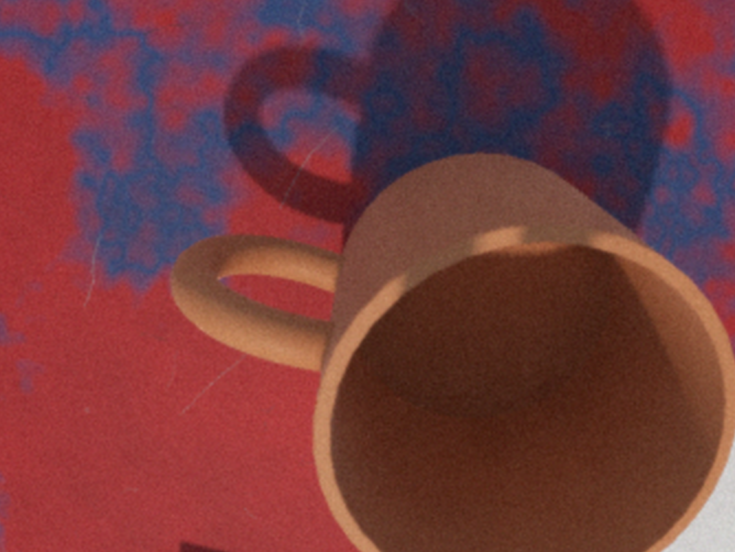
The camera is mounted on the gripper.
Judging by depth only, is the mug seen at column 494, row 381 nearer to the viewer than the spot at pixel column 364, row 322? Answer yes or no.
no
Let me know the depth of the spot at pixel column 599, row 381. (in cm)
20.3 centimetres
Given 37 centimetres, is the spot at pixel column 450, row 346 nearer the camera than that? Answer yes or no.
yes
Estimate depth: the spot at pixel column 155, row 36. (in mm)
195 millimetres
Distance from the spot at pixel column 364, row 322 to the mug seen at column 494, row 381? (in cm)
10.2 centimetres
